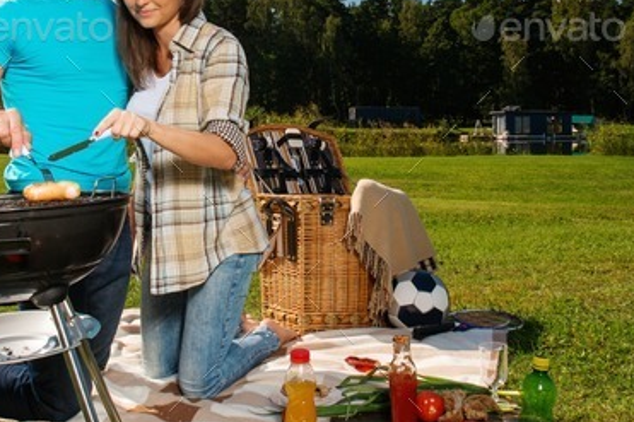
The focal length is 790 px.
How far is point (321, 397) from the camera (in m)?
2.986
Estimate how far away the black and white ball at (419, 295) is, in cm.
399.4
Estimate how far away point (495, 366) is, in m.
3.219
